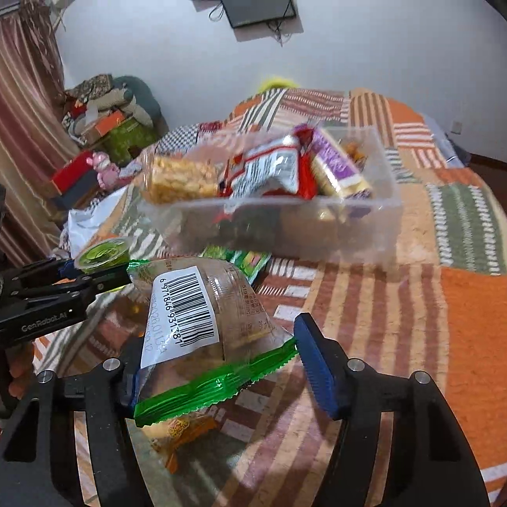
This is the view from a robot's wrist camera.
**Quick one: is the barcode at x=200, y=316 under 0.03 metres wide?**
yes

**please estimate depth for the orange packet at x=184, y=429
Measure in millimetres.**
115 millimetres.

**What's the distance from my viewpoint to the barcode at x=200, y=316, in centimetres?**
8.8 centimetres, roughly.

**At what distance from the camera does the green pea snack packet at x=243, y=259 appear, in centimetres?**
22.4 centimetres, roughly.

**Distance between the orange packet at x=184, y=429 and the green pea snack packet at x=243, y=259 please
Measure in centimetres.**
~15.3 centimetres

